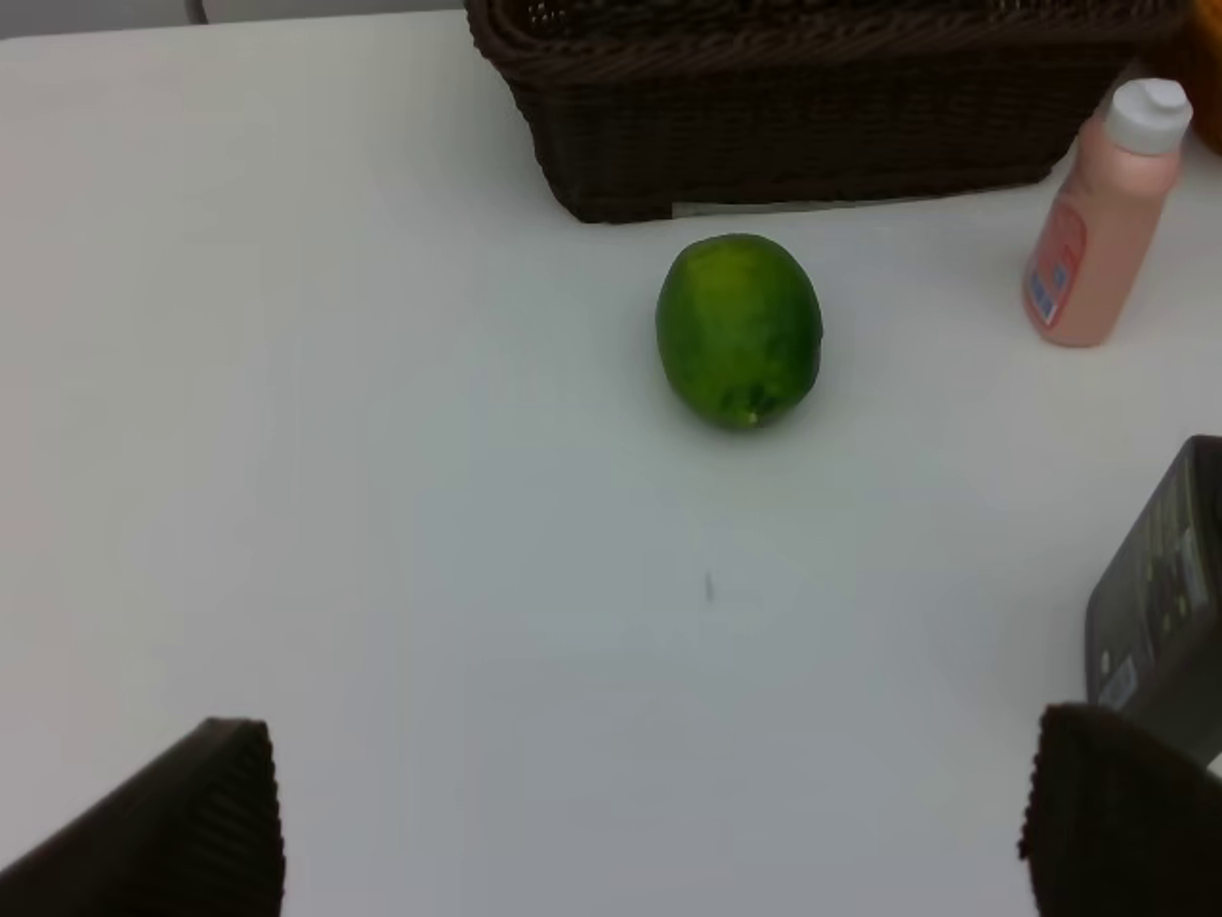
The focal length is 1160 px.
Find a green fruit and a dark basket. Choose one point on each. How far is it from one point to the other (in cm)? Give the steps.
Green fruit: pixel (737, 329), depth ≈ 41.8 cm
Dark basket: pixel (821, 98), depth ≈ 46.4 cm
Gap in the image plane ≈ 10.4 cm
Depth gap = 46.4 - 41.8 = 4.6 cm
Straight-line distance = √(gap in the image plane² + depth gap²) = √(10.4² + 4.6²) = 11.4 cm
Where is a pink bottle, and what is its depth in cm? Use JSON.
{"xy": [1100, 220], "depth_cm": 42.7}
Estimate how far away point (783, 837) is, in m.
0.35
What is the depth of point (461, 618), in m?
0.40
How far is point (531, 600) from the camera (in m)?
0.41
